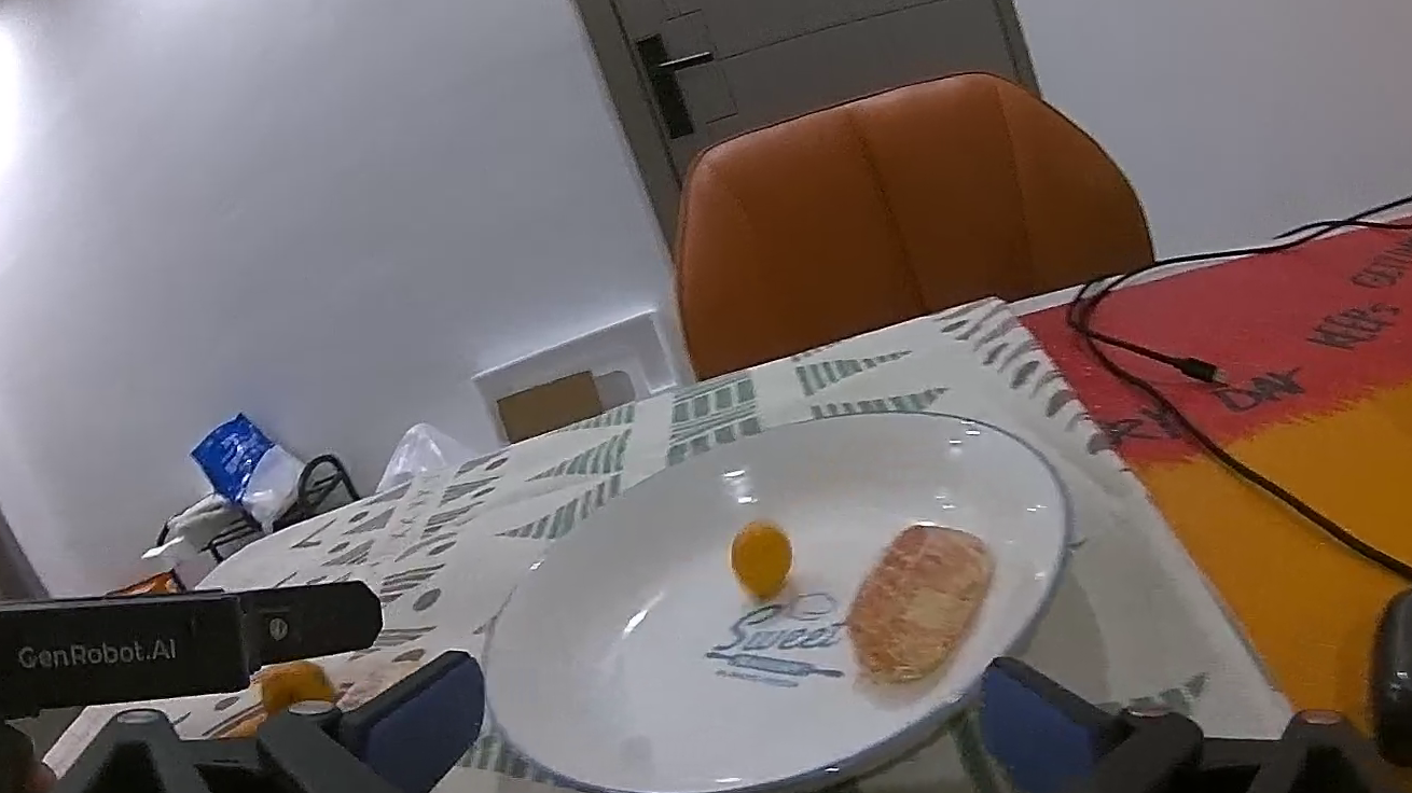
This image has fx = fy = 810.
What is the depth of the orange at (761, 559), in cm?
31.8
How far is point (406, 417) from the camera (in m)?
1.90
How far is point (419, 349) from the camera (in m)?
1.83
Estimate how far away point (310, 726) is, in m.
0.08
